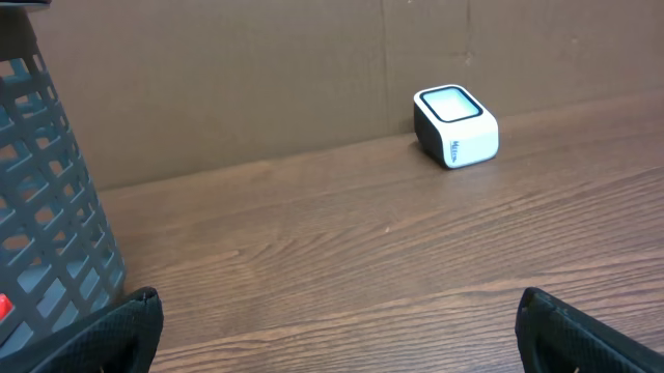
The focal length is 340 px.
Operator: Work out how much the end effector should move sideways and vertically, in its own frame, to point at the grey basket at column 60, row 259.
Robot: Left by 19.7 cm, down by 8.1 cm
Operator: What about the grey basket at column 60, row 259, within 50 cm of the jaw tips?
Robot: Yes
